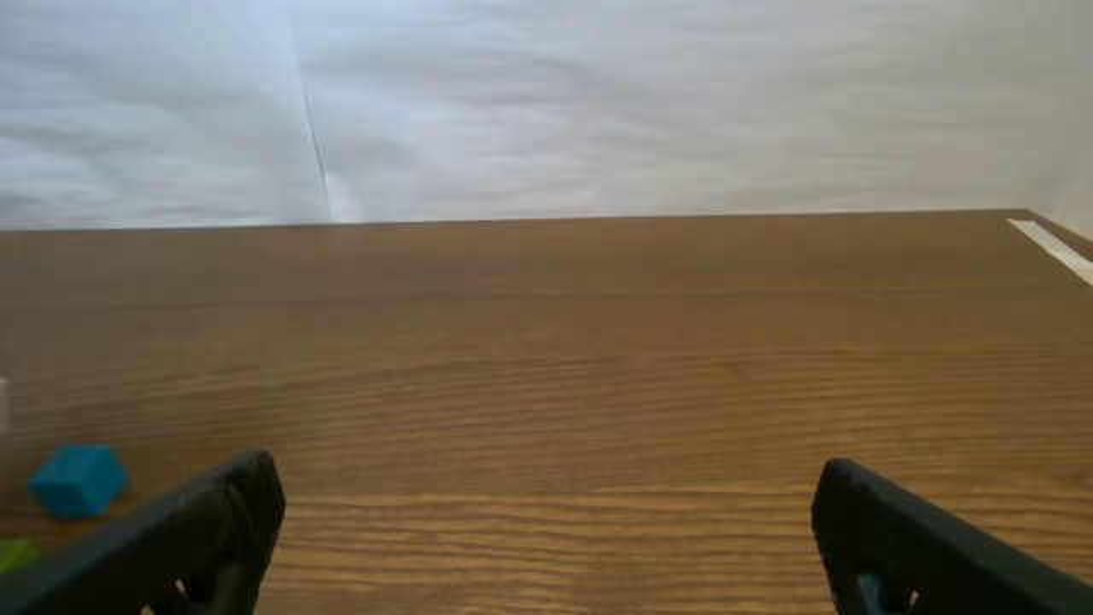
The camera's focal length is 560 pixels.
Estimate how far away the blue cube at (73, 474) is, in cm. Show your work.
True span ≈ 4.1 cm
Opposite edges: (52, 454), (107, 508)
Apparent span = √((107 - 52)² + (508 - 454)²) = 77 px
Distance from the camera = focal length · true span / apparent span = 560 · 4.1 / 77 = 29.8 cm
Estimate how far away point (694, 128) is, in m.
0.589
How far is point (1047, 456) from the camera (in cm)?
33.1
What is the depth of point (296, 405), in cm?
37.8
